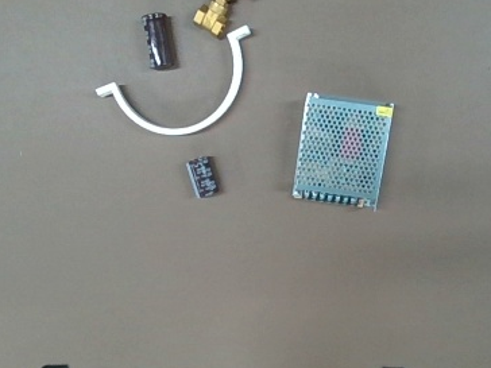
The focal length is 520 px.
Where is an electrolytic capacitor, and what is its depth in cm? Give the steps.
Pixel: (155, 23)
Opposite edges: (154, 14), (164, 68)
Apparent size = √((164 − 154)² + (68 − 14)²) = 55 px
True size ≈ 6.3 cm
Depth = focal length × true size ÷ apparent size = 520 × 6.3 ÷ 55 = 59.6 cm
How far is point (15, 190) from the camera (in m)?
0.679
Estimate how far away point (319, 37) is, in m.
0.627
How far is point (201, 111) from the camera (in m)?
0.650
